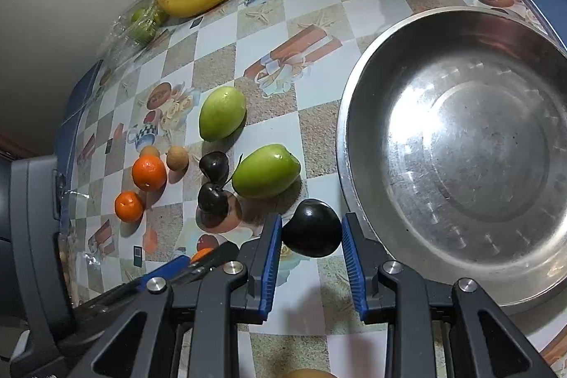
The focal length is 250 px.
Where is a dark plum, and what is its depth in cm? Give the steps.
Pixel: (312, 233)
Endpoints: (298, 254), (331, 207)
Size in the image = √((331 − 298)² + (254 − 207)²) = 57 px
Real size ≈ 2.8 cm
Depth = focal length × real size ÷ size in the image = 250 × 2.8 ÷ 57 = 12.3 cm
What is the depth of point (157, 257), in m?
0.223
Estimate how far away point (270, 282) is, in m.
0.077
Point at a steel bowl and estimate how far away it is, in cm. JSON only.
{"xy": [480, 160], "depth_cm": 15.9}
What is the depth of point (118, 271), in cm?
23.9
